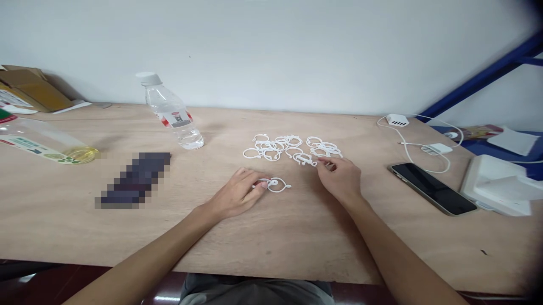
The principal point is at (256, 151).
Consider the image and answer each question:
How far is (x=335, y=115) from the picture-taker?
1.796ft

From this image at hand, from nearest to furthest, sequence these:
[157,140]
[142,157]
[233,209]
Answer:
1. [233,209]
2. [142,157]
3. [157,140]

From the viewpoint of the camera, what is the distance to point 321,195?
28.3cm

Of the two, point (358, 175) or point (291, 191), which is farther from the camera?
point (291, 191)

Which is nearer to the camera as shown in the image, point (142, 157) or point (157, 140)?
point (142, 157)

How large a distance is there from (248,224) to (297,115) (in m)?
0.498

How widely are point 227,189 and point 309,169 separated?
0.215m

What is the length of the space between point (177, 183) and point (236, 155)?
165 millimetres

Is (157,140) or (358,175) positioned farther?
(157,140)

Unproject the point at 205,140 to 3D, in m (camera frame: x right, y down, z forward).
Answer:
(-0.160, -0.044, 0.412)

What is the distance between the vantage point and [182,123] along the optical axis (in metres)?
0.290

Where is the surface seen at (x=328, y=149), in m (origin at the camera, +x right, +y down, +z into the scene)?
(0.206, -0.006, 0.378)

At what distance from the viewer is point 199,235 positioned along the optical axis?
0.205 meters

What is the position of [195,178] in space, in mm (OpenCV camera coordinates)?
(-145, 86, 309)

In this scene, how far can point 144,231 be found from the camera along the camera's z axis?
230mm

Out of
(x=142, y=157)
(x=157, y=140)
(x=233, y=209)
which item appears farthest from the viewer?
(x=157, y=140)

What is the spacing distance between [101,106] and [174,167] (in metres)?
0.597

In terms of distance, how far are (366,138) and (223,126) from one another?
48.9cm

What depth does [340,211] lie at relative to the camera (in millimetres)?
261

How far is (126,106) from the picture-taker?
559 mm

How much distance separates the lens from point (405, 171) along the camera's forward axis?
22.90 inches

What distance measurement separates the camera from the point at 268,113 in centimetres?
52.0

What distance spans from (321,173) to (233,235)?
0.224 meters
